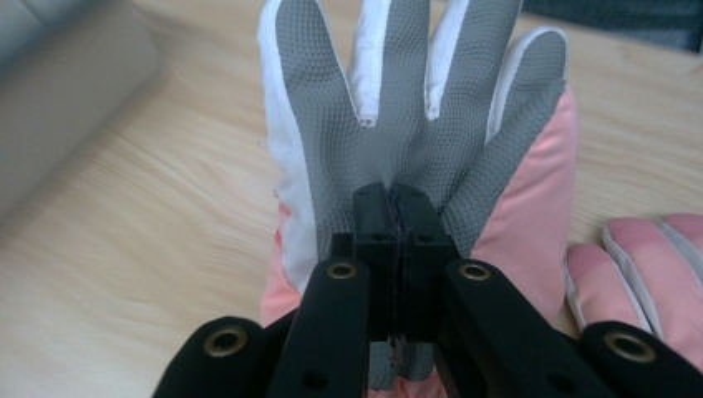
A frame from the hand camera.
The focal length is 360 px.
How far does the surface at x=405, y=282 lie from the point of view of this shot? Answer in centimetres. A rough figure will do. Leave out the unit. 8
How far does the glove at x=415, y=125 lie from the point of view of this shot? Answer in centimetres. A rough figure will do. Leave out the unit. 13
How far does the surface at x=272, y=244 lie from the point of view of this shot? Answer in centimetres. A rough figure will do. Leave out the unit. 22
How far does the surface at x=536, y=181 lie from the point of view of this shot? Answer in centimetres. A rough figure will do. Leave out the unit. 13
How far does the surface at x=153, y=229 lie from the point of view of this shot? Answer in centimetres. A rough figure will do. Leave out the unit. 23
